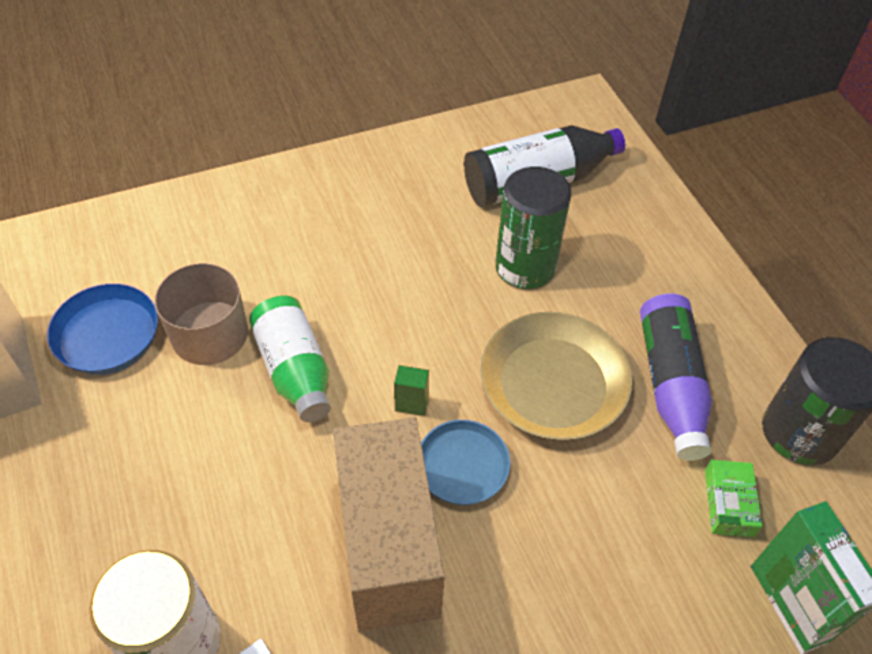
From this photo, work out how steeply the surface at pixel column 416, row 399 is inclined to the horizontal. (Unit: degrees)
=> 90
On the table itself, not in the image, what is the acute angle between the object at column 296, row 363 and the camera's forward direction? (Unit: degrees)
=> 25
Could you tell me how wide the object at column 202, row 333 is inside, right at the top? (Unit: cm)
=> 7.8
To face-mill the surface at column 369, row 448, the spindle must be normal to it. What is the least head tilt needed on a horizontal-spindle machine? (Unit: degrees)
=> 90
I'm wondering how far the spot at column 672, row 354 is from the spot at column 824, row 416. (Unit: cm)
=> 14.4
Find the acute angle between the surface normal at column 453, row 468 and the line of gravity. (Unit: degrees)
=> 0
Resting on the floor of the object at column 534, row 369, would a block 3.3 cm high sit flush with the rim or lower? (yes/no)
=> no
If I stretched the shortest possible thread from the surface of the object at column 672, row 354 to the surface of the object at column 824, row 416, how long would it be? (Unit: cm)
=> 5.3
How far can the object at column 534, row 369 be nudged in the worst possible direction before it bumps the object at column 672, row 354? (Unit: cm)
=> 1.9
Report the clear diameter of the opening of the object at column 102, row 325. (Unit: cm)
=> 10.4
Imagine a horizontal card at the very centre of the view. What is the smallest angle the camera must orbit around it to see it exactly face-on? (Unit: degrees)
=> 36
